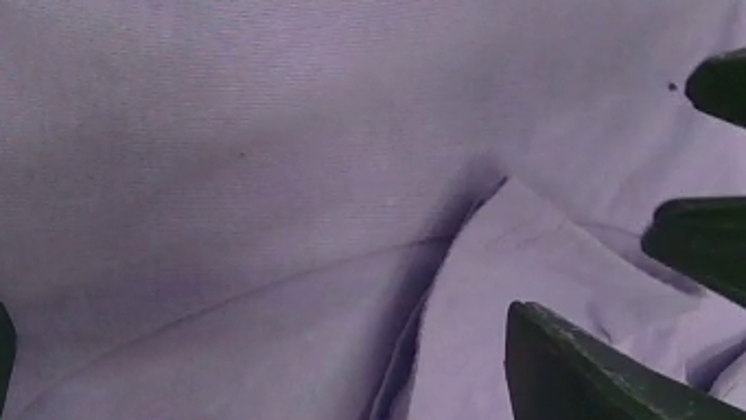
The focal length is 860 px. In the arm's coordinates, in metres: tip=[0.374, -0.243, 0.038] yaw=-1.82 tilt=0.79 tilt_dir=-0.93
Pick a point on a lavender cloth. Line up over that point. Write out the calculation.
Lavender cloth: at (254, 171)
Where the gripper would land: (198, 280)
Error right in the picture ~ 0.011 m
Error up in the picture ~ 0.020 m
Picture right, in the arm's axes = (cos(yaw), sin(yaw)) = (cos(-1.82), sin(-1.82)) = (-0.247, -0.969)
Picture up, in the arm's axes = (-sin(yaw), cos(yaw)) = (0.969, -0.247)
Move = error right * picture right + error up * picture up = 0.011 * (-0.247, -0.969) + 0.020 * (0.969, -0.247) = (0.017, -0.016) m
Target = tip + move = (0.374, -0.243) + (0.017, -0.016) = (0.391, -0.259) m
Length of the move = sqrt(0.017**2 + (-0.016)**2) = 0.023 m
Lined up already (within 0.02 m)? 0.023 >= 0.02, so no
